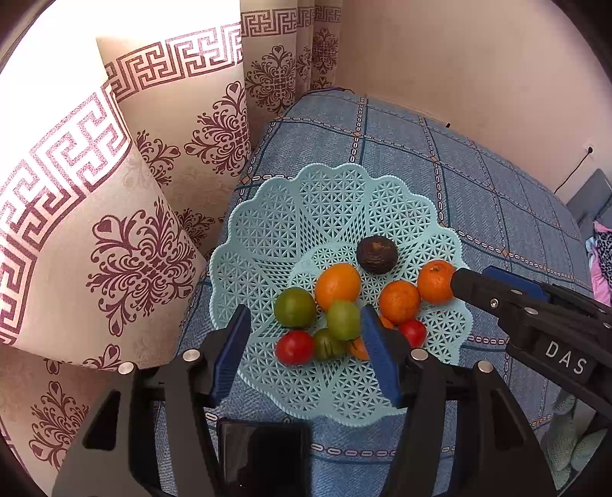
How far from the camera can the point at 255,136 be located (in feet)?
1.247

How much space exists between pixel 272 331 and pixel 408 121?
16.88 inches

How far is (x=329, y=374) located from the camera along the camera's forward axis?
170mm

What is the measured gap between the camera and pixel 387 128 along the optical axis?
33.8 cm

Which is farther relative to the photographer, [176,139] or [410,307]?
[176,139]

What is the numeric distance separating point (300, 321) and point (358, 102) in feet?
1.363

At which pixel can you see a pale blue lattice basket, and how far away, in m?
(268, 214), 0.207 m

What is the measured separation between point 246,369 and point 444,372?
0.117 m

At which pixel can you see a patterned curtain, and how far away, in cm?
(145, 260), 16.1 cm

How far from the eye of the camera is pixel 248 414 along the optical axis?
0.528 ft

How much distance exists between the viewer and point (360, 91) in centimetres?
87.3

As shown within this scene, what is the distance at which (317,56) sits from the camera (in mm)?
487

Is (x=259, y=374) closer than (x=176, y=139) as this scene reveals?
Yes

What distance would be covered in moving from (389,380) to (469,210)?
1.017 feet

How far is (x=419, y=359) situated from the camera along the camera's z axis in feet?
0.228

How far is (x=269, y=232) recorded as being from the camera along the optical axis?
0.689ft

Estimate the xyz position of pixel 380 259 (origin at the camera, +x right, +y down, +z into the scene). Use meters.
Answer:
(0.069, 0.008, 0.204)

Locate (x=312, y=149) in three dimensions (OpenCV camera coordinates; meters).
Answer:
(0.012, -0.135, 0.293)

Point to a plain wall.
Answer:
(478, 69)

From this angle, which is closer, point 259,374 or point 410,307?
point 259,374

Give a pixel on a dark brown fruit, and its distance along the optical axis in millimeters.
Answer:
(377, 254), 206 millimeters
